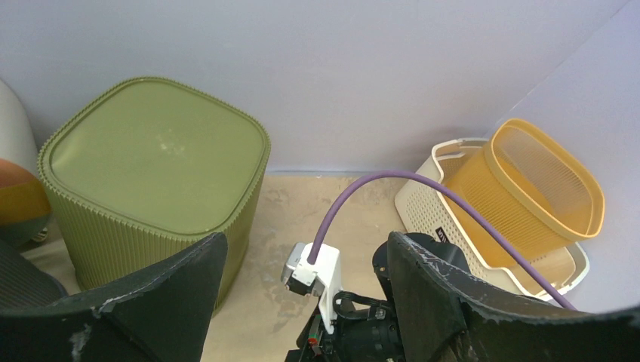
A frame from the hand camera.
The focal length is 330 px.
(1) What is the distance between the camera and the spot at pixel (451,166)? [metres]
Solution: 0.792 metres
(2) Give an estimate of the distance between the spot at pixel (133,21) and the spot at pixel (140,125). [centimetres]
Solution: 17.3 centimetres
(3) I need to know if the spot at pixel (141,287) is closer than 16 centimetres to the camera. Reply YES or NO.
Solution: YES
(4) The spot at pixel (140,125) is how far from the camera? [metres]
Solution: 0.361 metres
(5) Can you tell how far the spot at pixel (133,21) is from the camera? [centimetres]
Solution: 42.9 centimetres
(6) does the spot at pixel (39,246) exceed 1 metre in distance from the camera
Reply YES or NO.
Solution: NO
